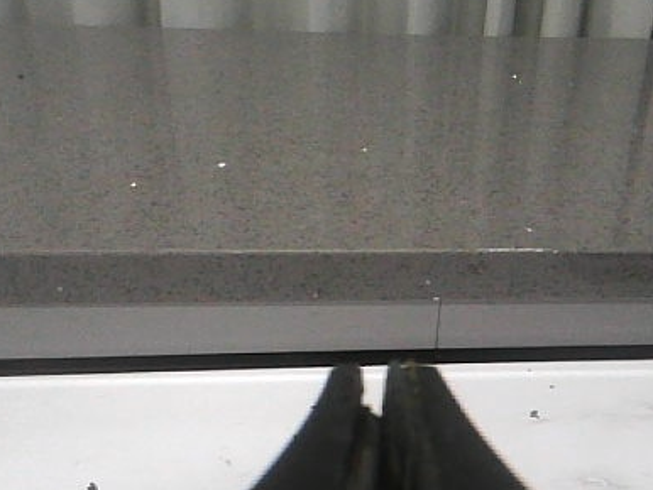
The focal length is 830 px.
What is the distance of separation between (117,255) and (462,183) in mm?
270

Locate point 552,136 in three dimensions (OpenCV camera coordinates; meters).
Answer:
(0.209, -0.101, 0.756)

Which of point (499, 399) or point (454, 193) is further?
point (454, 193)

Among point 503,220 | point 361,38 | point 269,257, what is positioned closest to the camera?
point 269,257

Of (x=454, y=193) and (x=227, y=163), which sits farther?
(x=227, y=163)

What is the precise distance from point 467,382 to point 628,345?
0.127 metres

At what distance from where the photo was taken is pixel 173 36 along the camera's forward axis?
1065mm

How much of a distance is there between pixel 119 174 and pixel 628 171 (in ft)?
1.356

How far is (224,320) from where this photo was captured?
579mm

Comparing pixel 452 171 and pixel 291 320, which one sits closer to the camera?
pixel 291 320

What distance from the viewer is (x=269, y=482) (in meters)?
0.088

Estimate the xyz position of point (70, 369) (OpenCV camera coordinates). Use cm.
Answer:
(-17.8, 8.6, 59.7)

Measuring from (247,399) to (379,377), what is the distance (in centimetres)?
9.2

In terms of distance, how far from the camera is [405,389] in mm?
111

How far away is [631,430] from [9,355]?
42.1 cm

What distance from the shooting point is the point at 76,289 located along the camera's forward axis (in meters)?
0.561

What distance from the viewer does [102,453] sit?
0.518 metres

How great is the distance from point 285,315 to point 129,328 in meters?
0.106

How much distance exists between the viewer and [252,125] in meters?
0.769

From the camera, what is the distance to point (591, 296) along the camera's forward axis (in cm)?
57.0

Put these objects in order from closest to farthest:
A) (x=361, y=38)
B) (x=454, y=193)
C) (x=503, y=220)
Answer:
(x=503, y=220), (x=454, y=193), (x=361, y=38)

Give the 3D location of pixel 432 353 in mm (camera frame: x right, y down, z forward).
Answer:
(77, 79, 599)

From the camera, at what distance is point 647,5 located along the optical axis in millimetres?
1098
